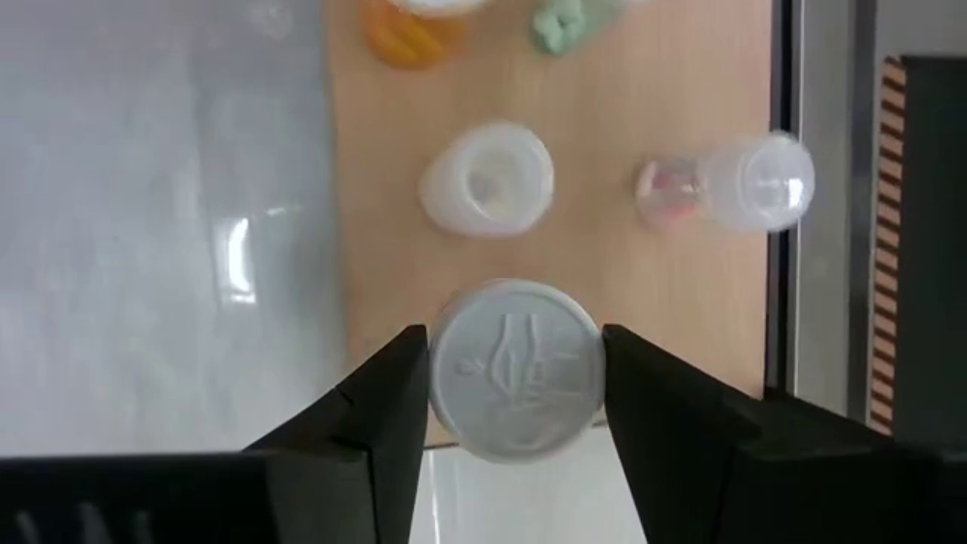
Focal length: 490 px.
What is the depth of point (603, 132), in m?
0.206
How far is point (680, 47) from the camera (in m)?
0.210
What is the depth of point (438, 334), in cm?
10.3
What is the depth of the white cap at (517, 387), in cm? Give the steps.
True size ~ 3.8 cm
Edge pixels: (517, 280), (517, 461)
Size in the image = 461 - 280 = 181 px
Distance from the camera = focal length * true size / size in the image = 490 * 3.8 / 181 = 10.3 cm
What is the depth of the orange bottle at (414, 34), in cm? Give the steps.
True size ~ 3.7 cm
Edge pixels: (366, 34), (464, 34)
Size in the image = 464 - 366 = 98 px
Distance from the camera = focal length * true size / size in the image = 490 * 3.7 / 98 = 18.5 cm
